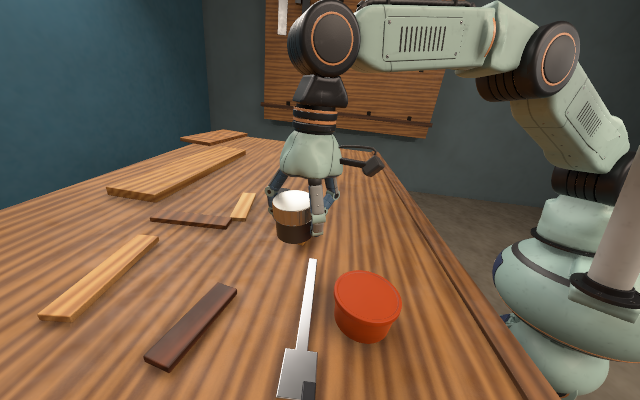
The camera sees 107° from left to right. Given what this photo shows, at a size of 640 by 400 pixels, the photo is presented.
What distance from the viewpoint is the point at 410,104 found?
2.991m

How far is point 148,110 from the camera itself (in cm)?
221.7

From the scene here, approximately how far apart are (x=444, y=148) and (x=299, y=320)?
3.538 meters

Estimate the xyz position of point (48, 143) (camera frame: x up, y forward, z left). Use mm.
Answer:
(345, 1461, 1660)

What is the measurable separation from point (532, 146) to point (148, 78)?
4588 mm

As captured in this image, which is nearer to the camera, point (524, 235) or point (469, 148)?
point (524, 235)

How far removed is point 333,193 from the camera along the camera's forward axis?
0.398 m

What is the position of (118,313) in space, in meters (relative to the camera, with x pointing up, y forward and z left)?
(-0.183, 0.386, 0.325)

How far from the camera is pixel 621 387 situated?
4.027 feet

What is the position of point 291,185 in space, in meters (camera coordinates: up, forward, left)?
(0.060, 0.981, 0.117)

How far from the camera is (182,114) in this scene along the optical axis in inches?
107.29

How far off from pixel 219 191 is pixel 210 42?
3048 millimetres

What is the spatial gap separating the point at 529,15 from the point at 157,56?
397.1 cm

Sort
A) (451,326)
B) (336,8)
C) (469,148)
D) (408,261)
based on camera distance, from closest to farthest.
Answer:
(336,8)
(451,326)
(408,261)
(469,148)

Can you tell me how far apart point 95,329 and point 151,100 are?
99.14 inches

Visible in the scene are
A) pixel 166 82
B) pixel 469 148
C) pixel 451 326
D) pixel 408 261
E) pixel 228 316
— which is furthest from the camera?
pixel 469 148

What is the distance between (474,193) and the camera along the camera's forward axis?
3.564 m

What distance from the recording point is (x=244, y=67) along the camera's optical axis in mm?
3070

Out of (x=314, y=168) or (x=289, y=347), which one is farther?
(x=289, y=347)

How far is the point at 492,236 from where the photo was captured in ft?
8.453

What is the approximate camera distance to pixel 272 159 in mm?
1299

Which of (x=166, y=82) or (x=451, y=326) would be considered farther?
(x=166, y=82)

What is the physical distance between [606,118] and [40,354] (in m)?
0.974
